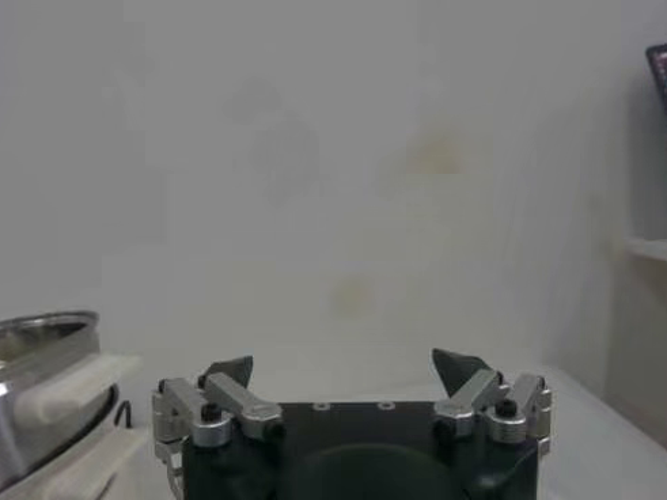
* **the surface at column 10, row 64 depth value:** 59.6 centimetres.
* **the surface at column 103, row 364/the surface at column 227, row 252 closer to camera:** The surface at column 103, row 364.
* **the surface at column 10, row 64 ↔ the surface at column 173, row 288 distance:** 37.4 centimetres.
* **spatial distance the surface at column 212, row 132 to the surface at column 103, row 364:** 37.6 centimetres.
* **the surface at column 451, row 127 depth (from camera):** 63.2 centimetres.
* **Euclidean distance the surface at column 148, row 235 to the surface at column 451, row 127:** 45.4 centimetres.
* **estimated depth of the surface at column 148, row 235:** 62.9 centimetres.
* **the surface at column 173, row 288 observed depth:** 63.8 centimetres.
